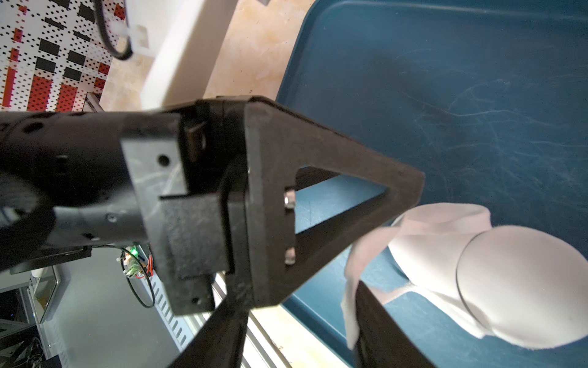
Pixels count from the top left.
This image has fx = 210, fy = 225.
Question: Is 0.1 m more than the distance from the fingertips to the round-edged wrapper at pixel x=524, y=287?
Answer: No.

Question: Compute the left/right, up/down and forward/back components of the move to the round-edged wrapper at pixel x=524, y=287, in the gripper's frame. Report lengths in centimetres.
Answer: right 13.9, down 2.3, forward 2.4

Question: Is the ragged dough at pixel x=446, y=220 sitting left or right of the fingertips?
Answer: right

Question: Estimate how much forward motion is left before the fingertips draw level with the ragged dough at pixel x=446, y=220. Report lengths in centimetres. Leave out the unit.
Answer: 5.6

